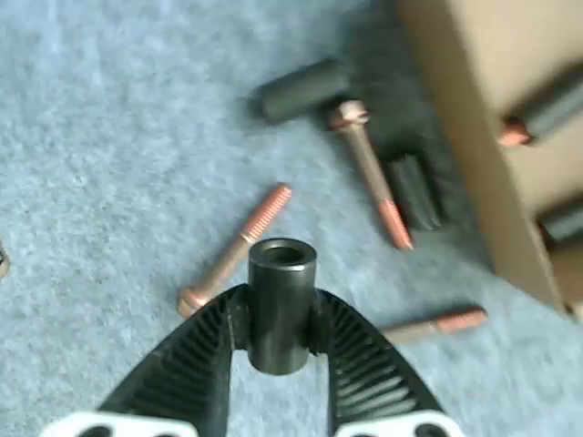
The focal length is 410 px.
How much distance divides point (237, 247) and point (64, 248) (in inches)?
3.11

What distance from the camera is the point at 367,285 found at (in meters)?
0.20

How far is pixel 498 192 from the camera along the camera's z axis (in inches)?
6.40

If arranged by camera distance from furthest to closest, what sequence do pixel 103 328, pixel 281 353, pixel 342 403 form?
pixel 103 328, pixel 281 353, pixel 342 403

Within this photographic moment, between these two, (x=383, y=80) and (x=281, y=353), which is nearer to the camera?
(x=281, y=353)

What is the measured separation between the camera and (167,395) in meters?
0.08

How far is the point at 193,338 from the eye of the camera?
0.317 ft

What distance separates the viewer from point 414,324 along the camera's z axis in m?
0.20

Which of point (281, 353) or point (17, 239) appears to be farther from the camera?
point (17, 239)

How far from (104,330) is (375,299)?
0.13m

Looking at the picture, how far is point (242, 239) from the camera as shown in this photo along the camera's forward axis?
0.610 feet

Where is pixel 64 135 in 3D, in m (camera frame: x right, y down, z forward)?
(-0.102, -0.036, 0.177)

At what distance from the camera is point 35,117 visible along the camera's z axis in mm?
175

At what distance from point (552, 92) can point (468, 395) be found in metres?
0.16

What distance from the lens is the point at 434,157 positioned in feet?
0.63

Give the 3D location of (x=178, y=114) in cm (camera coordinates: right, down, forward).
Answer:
(-5.4, -4.5, 17.9)

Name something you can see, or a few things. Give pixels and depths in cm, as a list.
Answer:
- sleeve [281, 301]: 10.6 cm

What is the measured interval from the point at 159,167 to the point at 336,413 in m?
0.14
